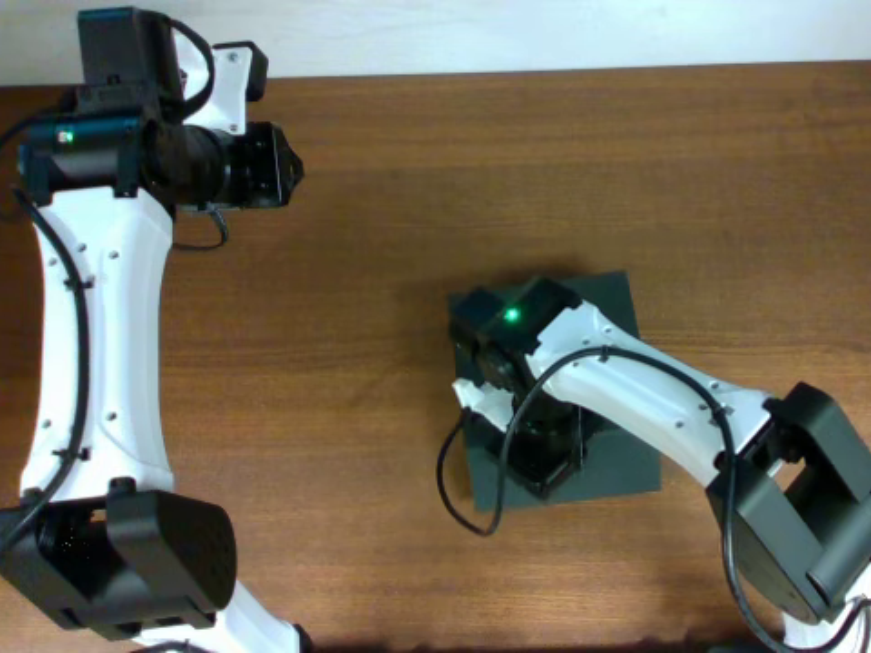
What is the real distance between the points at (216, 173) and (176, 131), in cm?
8.3
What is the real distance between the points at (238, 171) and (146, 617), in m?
0.330
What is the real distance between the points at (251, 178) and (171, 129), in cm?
13.6
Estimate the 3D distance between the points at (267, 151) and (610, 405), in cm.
33.4
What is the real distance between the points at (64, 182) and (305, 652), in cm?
43.1
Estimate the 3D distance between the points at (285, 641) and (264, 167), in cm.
38.0
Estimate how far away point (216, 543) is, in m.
0.494
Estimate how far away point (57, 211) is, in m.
0.473
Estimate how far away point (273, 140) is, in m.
0.649
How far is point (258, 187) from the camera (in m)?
0.659
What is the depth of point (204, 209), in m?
0.675
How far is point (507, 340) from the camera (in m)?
0.607
